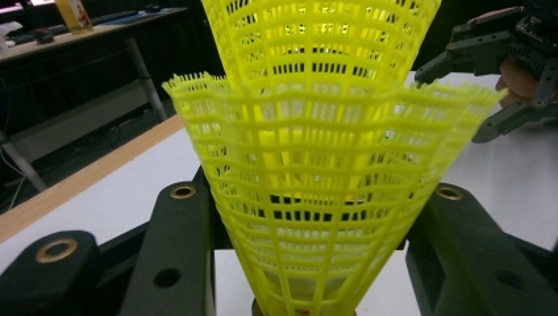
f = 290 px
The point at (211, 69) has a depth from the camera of 101.3 inches.
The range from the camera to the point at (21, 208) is 14.6 inches.
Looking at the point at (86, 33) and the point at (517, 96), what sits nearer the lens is the point at (517, 96).
